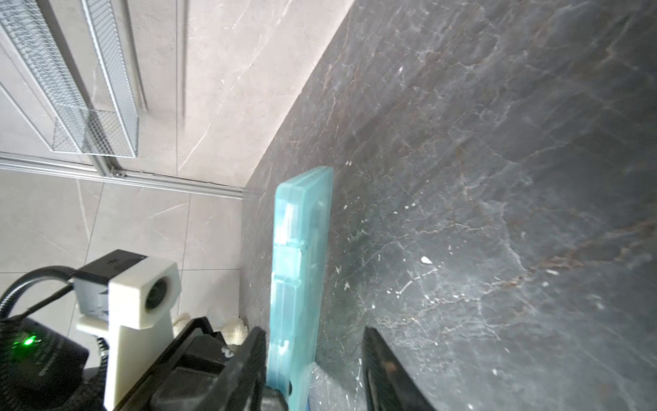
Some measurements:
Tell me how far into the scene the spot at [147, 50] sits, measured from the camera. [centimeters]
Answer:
It's about 40.7 cm away.
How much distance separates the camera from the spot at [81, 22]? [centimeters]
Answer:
Somewhere near 36.1 cm.
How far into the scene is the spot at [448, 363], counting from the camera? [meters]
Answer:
I'd say 0.170 m.
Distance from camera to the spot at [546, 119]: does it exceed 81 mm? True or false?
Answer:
True.
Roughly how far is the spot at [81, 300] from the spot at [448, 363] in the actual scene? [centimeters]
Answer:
~24.1 cm
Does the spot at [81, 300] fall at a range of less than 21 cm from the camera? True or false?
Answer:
True.
